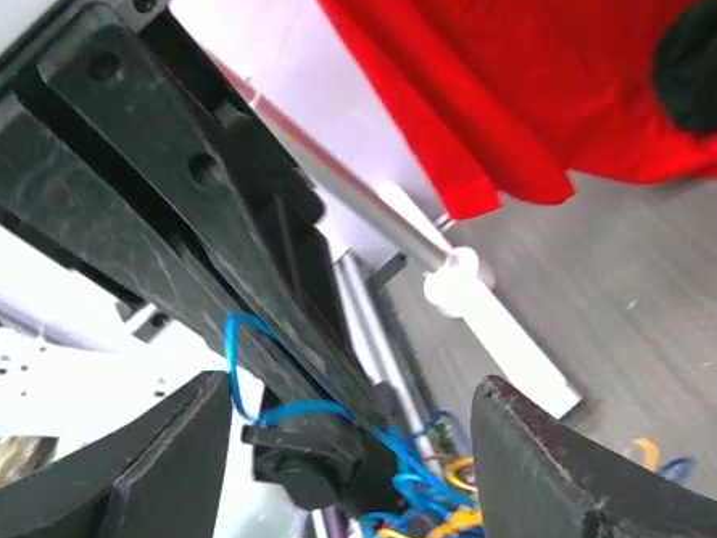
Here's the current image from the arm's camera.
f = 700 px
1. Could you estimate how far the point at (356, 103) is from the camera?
The estimated depth of the point at (356, 103) from the camera is 705 mm.
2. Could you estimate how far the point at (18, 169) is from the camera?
The estimated depth of the point at (18, 169) from the camera is 165 mm.
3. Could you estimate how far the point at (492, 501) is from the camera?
The estimated depth of the point at (492, 501) from the camera is 123 mm.
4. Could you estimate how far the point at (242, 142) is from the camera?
The estimated depth of the point at (242, 142) from the camera is 207 mm.
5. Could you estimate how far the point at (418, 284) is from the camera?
The estimated depth of the point at (418, 284) from the camera is 676 mm.
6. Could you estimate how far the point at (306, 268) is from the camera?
The estimated depth of the point at (306, 268) from the camera is 220 mm.
